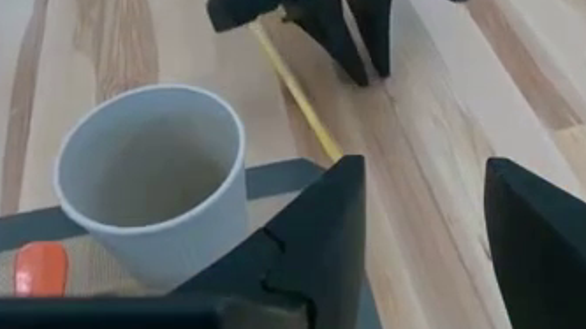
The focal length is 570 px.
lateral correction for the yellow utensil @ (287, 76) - 7.6 cm left.
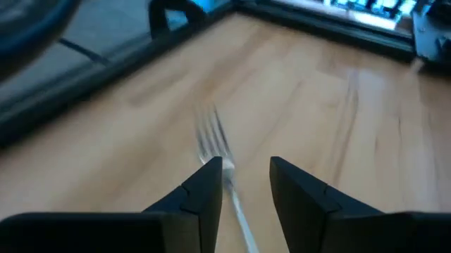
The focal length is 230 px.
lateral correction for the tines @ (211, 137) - 2.6 cm left.
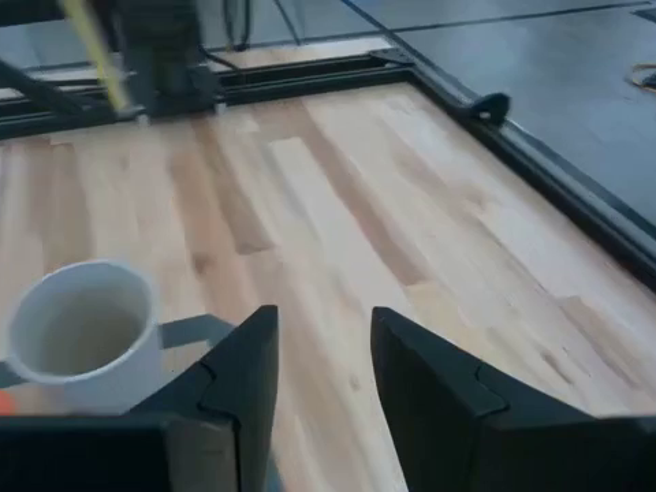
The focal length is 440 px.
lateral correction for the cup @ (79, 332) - 14.5 cm left.
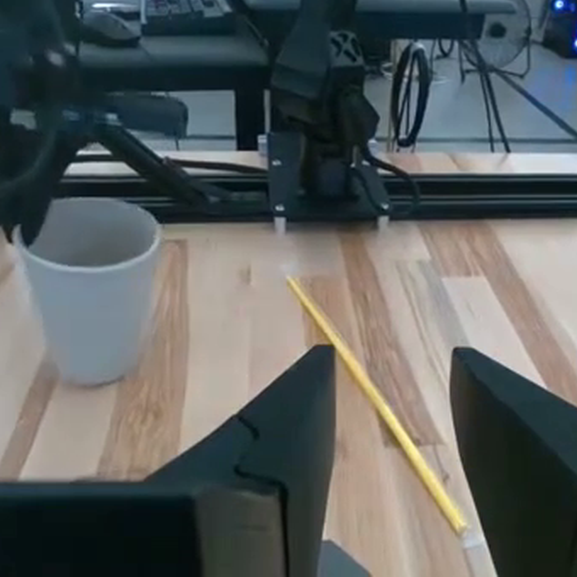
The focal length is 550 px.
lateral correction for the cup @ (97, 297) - 16.4 cm left.
